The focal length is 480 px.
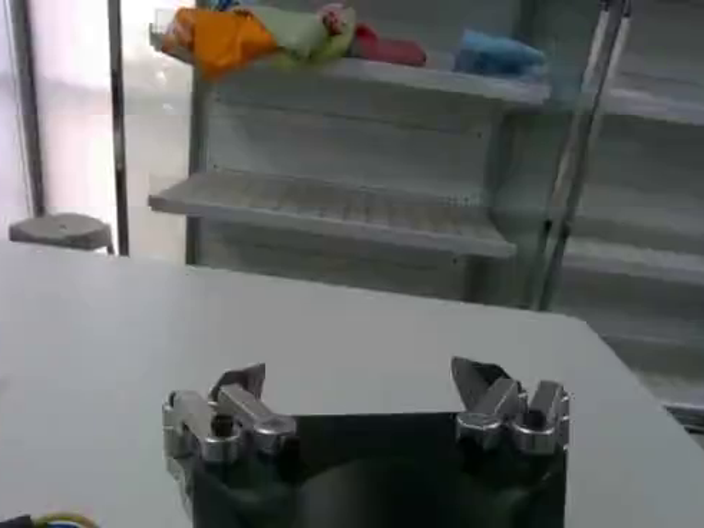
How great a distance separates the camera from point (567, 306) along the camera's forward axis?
1.499 m

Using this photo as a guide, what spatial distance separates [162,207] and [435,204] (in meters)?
0.745

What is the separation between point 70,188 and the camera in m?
1.751

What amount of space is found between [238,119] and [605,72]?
975 mm

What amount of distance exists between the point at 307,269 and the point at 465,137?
2.061ft

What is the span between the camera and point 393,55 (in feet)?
3.686

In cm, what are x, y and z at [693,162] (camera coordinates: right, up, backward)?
(100.3, 29.6, -138.9)

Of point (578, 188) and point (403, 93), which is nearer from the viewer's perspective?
point (578, 188)

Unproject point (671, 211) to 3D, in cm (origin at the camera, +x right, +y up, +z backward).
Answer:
(97.2, 15.8, -143.6)

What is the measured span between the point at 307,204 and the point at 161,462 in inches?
37.97

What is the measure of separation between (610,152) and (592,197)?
0.435ft

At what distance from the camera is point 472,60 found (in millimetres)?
1055

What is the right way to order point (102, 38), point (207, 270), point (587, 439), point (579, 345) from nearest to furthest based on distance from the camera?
point (587, 439) → point (579, 345) → point (207, 270) → point (102, 38)

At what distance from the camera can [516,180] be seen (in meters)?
1.273

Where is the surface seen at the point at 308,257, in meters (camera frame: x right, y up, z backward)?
(-0.138, 0.020, -1.524)

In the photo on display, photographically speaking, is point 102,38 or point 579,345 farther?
point 102,38

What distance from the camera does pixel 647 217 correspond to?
1.442 meters

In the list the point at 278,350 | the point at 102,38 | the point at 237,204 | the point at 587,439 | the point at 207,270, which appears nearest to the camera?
the point at 587,439

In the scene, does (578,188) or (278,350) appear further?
(578,188)

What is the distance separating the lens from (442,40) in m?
1.354

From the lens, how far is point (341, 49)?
3.223ft

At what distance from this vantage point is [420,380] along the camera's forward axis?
436mm

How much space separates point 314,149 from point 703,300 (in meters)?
1.303
